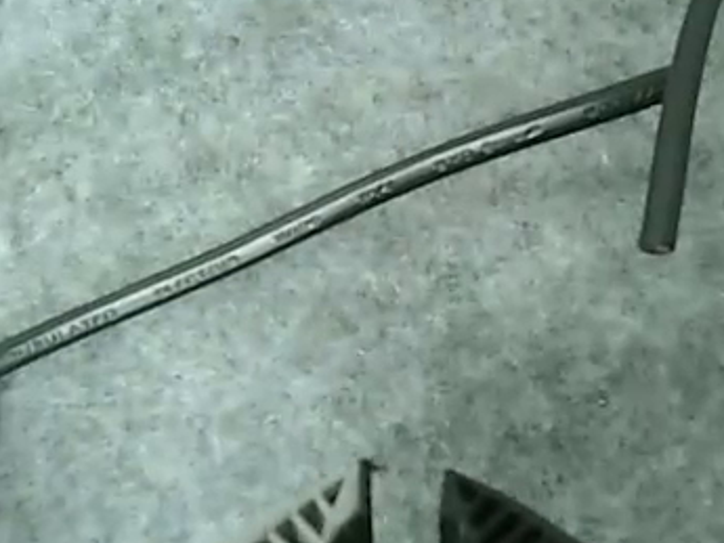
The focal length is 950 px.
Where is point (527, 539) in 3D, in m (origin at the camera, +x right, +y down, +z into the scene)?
(0.019, 0.031, 0.108)

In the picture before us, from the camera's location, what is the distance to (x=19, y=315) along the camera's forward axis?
17.6cm

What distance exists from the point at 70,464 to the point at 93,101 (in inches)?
2.59

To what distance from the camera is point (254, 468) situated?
0.530 ft

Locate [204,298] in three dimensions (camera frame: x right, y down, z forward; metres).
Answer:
(-0.027, 0.005, 0.171)

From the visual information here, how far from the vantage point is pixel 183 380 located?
168 mm

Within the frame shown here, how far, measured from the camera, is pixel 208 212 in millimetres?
174

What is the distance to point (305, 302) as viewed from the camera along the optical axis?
0.548 feet

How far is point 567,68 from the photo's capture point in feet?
0.554

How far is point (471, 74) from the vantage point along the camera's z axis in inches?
6.76

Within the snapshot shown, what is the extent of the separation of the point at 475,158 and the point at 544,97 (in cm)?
1.7

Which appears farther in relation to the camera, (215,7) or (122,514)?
(215,7)

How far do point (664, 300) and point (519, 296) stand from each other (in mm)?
25

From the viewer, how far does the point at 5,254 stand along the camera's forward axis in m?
0.179

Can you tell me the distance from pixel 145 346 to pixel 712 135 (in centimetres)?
10.5

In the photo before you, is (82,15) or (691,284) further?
(82,15)

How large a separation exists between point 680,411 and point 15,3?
0.470 ft

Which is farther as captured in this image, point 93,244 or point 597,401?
point 93,244

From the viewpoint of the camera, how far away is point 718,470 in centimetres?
14.7

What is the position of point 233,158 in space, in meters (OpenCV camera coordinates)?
(-0.023, -0.020, 0.176)

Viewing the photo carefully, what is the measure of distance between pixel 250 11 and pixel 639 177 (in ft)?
0.254
